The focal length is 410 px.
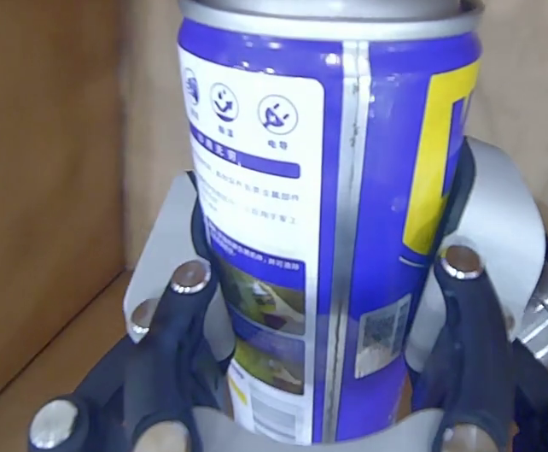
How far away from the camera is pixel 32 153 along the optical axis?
0.170 meters

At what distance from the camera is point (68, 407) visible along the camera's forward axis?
0.267 feet

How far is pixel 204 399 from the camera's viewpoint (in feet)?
0.282

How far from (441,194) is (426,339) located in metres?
0.033

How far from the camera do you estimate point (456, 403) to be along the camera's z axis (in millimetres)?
63

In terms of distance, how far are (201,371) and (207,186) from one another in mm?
38

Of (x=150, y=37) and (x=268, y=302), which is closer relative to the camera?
(x=268, y=302)

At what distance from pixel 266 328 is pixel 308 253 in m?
0.025

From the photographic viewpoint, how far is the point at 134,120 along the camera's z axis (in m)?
0.212

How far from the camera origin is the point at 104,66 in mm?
189

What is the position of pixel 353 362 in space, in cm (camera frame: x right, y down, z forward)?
(1.9, 3.3, 10.2)

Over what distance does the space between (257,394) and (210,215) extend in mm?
55

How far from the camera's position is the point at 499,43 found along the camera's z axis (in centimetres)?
14.3

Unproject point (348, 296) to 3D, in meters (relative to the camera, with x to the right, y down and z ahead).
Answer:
(0.016, 0.015, 0.090)

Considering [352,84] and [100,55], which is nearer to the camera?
[352,84]

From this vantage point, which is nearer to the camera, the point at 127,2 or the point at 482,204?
the point at 482,204

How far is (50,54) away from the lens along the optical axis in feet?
0.523
